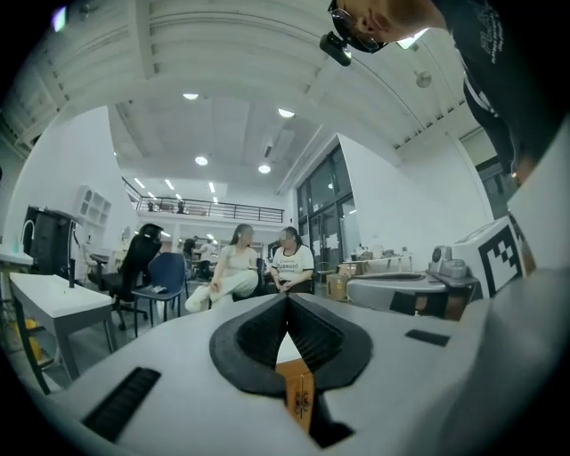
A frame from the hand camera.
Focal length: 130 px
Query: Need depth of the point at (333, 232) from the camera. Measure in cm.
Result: about 411.0 cm
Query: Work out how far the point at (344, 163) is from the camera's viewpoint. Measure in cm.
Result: about 388.8 cm
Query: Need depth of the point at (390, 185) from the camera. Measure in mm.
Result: about 2174 mm
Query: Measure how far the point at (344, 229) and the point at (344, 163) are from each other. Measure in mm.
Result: about 2131 mm
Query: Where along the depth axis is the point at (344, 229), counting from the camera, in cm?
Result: about 371.1 cm
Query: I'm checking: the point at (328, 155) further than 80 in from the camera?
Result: yes
